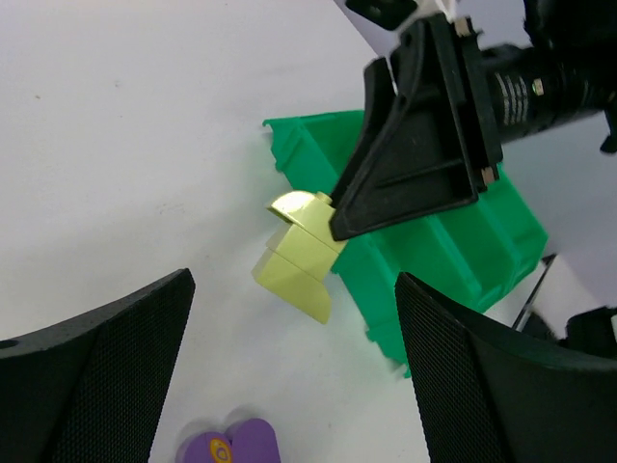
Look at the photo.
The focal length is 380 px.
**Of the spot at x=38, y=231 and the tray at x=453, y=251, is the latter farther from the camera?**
Yes

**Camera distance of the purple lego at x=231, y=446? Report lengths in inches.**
11.5 in

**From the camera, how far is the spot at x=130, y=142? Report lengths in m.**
0.406 m

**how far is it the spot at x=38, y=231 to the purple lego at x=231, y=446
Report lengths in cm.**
24.5 cm

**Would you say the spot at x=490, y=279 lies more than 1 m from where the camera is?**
No

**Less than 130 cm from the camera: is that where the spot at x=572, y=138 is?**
Yes

